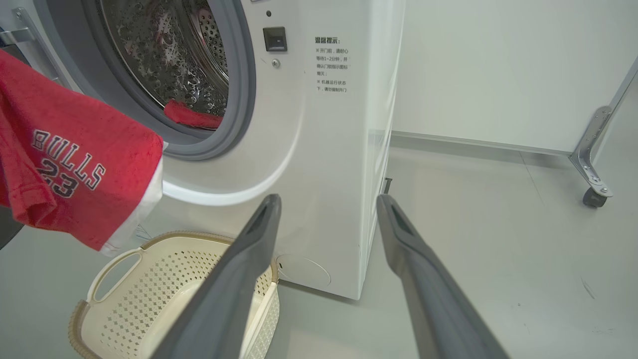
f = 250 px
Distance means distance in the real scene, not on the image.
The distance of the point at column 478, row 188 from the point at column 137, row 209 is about 77.6 cm.
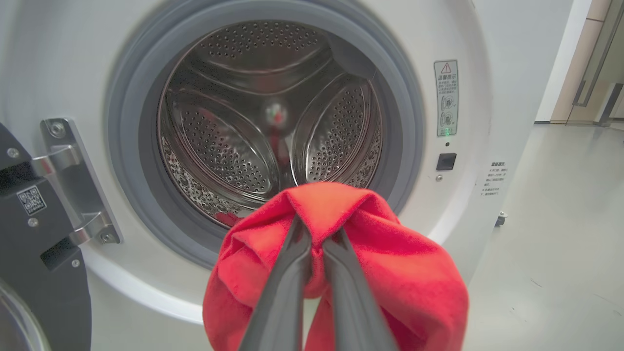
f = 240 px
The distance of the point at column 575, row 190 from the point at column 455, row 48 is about 153.6 cm.
